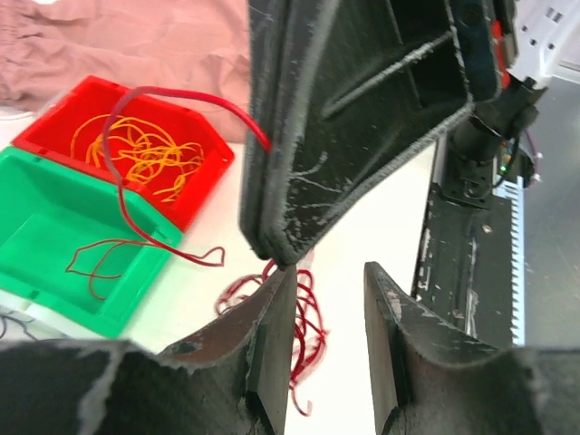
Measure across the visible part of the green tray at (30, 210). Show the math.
True size: about 12.5 cm
Opposite edges: (26, 298), (81, 173)
Apparent size = sqrt((81 - 26)^2 + (298 - 173)^2) = 137 px
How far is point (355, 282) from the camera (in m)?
0.443
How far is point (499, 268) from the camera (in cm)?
47.7
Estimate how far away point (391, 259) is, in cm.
46.5
